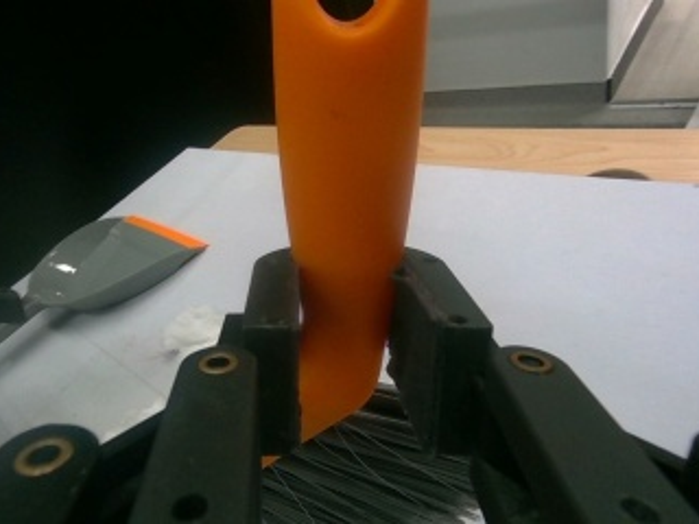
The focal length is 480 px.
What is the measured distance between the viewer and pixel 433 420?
8.1 centimetres

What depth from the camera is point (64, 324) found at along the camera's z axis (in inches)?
17.15

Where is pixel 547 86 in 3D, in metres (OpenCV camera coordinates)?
(0.659, -0.592, 1.663)

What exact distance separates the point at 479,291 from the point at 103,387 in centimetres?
29.1

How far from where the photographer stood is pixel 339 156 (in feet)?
0.269

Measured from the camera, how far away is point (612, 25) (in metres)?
1.502

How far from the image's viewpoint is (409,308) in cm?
9.0

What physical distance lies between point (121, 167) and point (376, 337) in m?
0.834

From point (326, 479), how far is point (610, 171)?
0.317 metres

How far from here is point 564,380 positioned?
0.231 feet

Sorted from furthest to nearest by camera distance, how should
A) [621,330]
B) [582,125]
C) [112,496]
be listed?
1. [582,125]
2. [621,330]
3. [112,496]

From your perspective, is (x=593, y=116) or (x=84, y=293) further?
(x=593, y=116)

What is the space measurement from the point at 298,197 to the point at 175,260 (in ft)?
1.278

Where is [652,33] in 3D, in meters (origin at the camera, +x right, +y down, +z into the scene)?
(1.085, -0.825, 1.820)

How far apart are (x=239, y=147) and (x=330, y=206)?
622 mm

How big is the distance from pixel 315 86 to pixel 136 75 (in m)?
0.878

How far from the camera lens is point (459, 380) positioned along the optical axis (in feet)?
0.258

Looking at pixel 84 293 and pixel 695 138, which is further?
pixel 84 293

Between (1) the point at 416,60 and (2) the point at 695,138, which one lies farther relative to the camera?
(2) the point at 695,138

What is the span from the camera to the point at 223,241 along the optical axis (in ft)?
1.516

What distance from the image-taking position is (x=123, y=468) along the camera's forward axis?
6.2 centimetres

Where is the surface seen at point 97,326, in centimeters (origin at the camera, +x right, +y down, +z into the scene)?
(-23.4, 6.0, 41.9)

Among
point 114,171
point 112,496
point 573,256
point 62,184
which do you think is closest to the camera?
point 112,496
